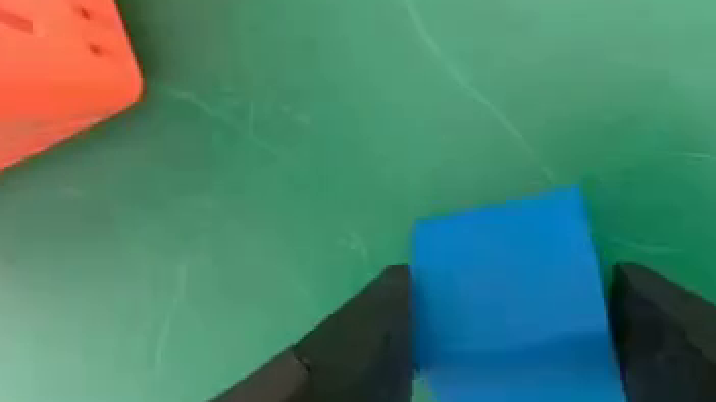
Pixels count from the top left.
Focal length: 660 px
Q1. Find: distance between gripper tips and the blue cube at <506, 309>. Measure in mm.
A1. 14 millimeters

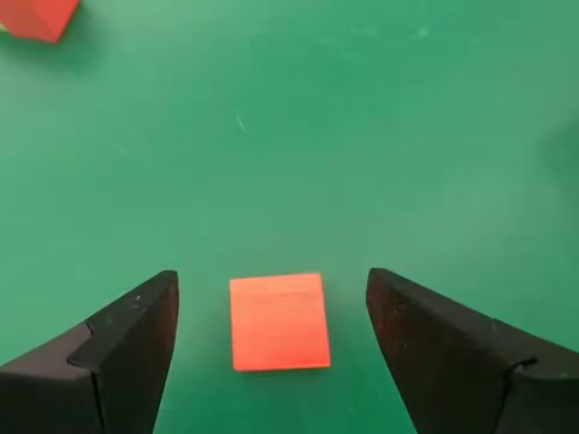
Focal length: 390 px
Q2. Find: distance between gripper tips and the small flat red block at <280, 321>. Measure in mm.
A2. 22 millimeters

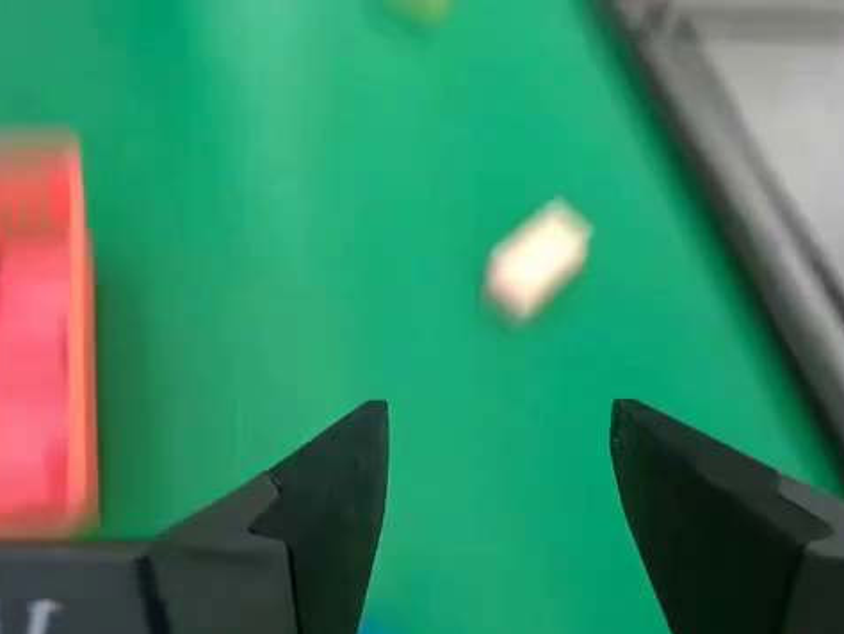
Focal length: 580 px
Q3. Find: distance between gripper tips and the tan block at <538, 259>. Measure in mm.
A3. 216 millimeters

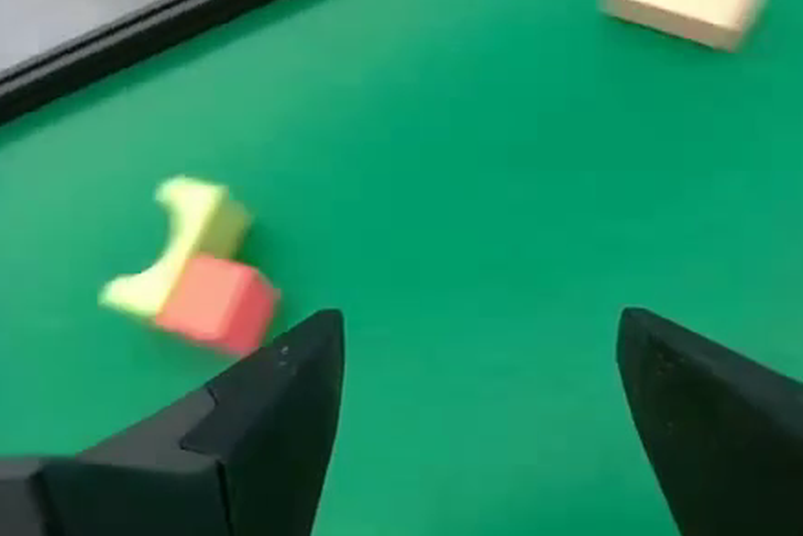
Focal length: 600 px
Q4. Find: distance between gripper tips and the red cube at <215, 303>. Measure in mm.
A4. 158 millimeters

